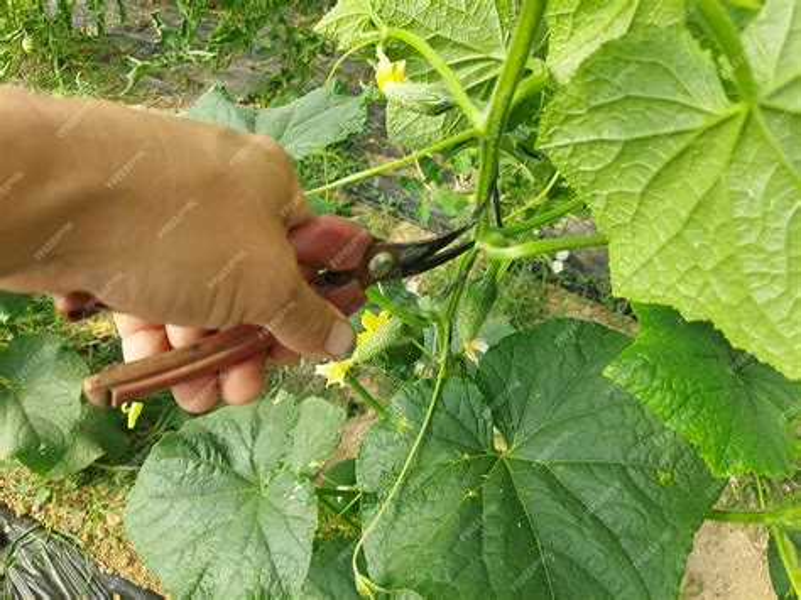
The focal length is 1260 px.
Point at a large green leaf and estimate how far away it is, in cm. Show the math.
Pixel: (289, 119)
Edges: (188, 112), (365, 122)
Size in the image = √((365 - 188)² + (122 - 112)²) = 177 px
Real size ≈ 10.7 cm
Distance from the camera = focal length · real size / size in the image = 1260 · 10.7 / 177 = 76.2 cm
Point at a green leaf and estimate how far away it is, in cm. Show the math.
Pixel: (712, 394)
Edges: (637, 335), (791, 457)
Size in the image = √((791 - 637)² + (457 - 335)²) = 196 px
Real size ≈ 8.8 cm
Distance from the camera = focal length · real size / size in the image = 1260 · 8.8 / 196 = 56.6 cm
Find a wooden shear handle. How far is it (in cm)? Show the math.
Pixel: (174, 365)
Edges: (85, 394), (271, 335)
Size in the image = √((271 - 85)² + (394 - 335)²) = 195 px
Real size ≈ 8.5 cm
Distance from the camera = focal length · real size / size in the image = 1260 · 8.5 / 195 = 54.9 cm
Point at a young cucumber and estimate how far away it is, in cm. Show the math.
Pixel: (480, 296)
Edges: (463, 342), (502, 237)
Size in the image = √((502 - 463)² + (342 - 237)²) = 112 px
Real size ≈ 5.4 cm
Distance from the camera = focal length · real size / size in the image = 1260 · 5.4 / 112 = 60.8 cm
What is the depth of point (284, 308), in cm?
53.0
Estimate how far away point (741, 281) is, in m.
0.480
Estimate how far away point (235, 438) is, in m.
0.788
